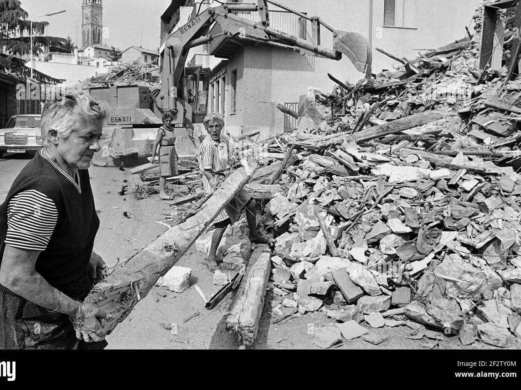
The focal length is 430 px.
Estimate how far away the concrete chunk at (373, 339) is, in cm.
414.1
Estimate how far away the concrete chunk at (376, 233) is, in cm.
550.0
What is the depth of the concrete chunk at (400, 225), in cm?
543.4
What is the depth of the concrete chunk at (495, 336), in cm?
403.9
